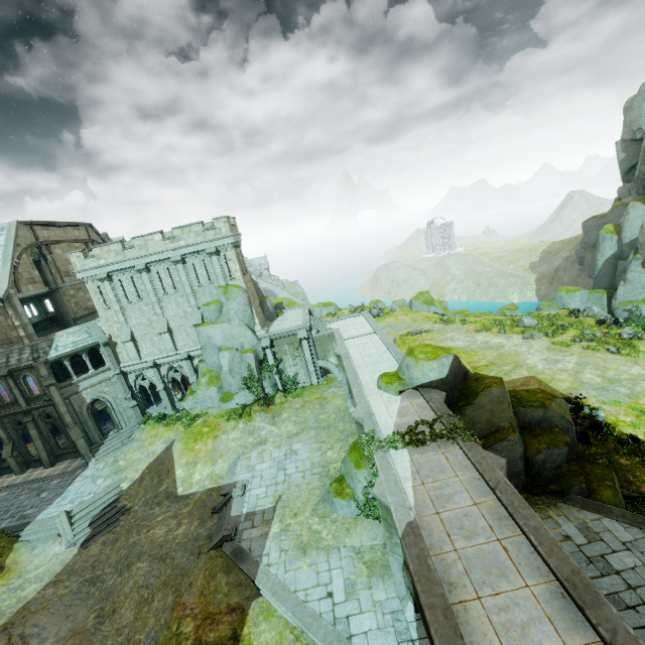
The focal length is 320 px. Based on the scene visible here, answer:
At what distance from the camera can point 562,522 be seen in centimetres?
1429

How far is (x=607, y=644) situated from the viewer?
687 cm

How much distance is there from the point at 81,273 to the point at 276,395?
66.0ft

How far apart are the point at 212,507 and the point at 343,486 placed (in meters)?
9.53

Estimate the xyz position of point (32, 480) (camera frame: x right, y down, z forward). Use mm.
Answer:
(-23991, 13059, 26703)

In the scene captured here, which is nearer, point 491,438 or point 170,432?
point 491,438

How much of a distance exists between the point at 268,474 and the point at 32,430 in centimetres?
2152

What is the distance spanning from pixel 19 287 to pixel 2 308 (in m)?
2.05

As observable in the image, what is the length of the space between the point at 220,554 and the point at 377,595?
844cm

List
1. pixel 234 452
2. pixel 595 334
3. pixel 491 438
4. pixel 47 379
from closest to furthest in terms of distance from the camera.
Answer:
pixel 491 438 < pixel 234 452 < pixel 47 379 < pixel 595 334

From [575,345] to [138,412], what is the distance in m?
40.2

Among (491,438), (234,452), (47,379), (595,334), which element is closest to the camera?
(491,438)

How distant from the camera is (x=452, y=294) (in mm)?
71812

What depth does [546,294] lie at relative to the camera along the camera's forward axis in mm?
58312

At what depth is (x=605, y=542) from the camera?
13172 millimetres

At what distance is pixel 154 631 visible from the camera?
15.0m

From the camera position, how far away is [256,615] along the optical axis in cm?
1430

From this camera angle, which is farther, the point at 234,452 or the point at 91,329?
the point at 91,329

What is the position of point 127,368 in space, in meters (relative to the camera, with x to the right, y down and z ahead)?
(-18.14, 4.27, 30.00)

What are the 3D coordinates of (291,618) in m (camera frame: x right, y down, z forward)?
(-1.25, 12.04, 13.12)

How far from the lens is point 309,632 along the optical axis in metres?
12.5

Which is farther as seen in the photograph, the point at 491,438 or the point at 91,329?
the point at 91,329

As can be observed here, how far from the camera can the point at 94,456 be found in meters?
28.1
